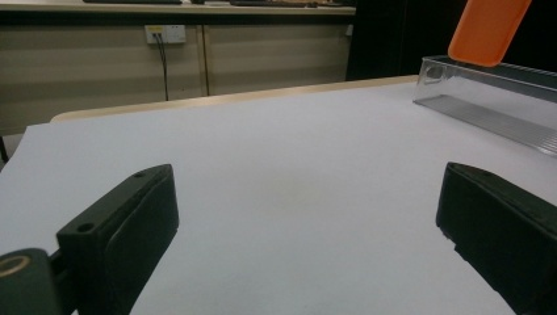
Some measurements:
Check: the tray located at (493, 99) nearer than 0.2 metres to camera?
No.
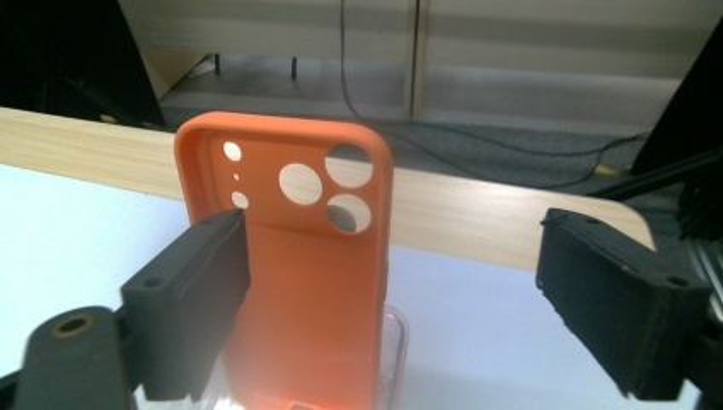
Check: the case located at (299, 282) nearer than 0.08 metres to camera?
No.
